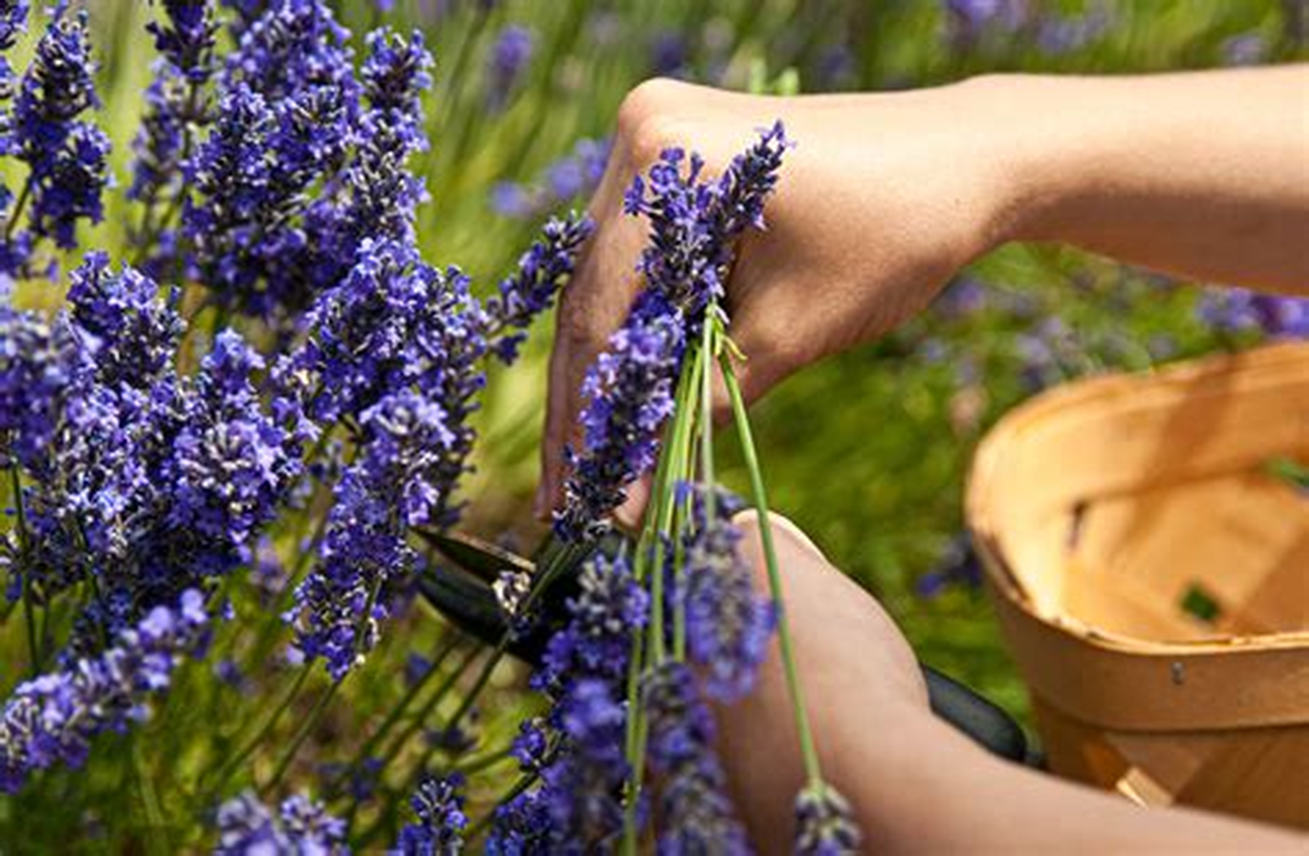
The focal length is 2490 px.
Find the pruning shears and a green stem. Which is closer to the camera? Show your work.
Pruning shears: pixel (490, 625), depth ≈ 73.6 cm
Green stem: pixel (774, 575), depth ≈ 59.2 cm
Comparison: 59.2 < 73.6
Answer: green stem
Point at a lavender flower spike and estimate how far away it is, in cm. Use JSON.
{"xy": [622, 415], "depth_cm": 62.6}
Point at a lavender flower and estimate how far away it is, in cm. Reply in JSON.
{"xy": [371, 531], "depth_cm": 64.5}
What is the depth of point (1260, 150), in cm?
84.8
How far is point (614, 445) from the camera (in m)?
0.636
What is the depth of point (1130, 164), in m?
0.837
